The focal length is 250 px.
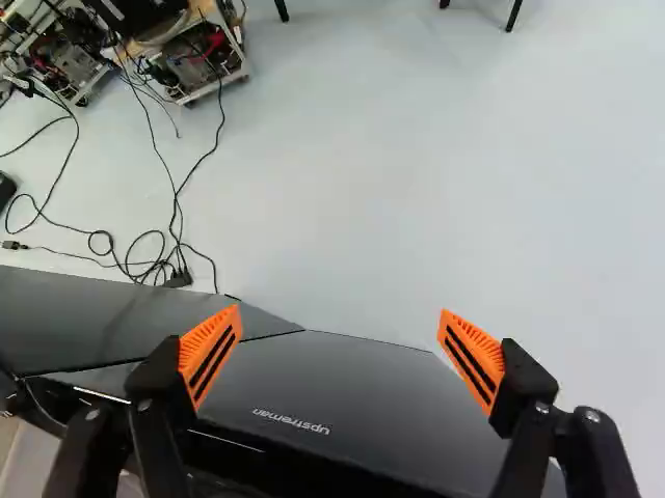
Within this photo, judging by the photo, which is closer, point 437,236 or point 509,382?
point 509,382

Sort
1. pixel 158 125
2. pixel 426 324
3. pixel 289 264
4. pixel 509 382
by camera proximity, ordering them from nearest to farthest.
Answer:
pixel 509 382
pixel 426 324
pixel 289 264
pixel 158 125

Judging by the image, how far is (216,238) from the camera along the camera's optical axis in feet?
3.79

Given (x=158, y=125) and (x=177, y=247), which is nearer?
(x=177, y=247)

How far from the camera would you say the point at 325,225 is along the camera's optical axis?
106.3 cm

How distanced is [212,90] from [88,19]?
92.3cm

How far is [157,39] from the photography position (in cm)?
95.7

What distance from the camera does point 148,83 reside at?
145.5 centimetres

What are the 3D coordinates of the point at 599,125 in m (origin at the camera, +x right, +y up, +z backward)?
(0.996, 0.523, -0.922)

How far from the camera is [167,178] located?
1293 mm

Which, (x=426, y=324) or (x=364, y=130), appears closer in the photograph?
(x=426, y=324)

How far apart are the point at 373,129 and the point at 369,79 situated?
283mm

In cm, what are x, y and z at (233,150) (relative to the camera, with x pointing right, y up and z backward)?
(-54.7, 54.9, -124.4)

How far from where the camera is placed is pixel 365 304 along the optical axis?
958 millimetres

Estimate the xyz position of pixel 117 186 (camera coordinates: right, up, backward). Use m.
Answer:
(-1.244, 0.409, -1.355)

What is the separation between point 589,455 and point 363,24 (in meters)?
1.75

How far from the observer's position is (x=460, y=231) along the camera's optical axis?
945 mm

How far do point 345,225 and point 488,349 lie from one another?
0.93 meters

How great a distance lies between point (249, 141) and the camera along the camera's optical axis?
1.24 meters

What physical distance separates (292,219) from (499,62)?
1.14 metres

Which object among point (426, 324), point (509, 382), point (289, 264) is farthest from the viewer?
point (289, 264)

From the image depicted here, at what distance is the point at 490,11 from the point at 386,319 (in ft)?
4.96

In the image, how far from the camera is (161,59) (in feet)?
3.80
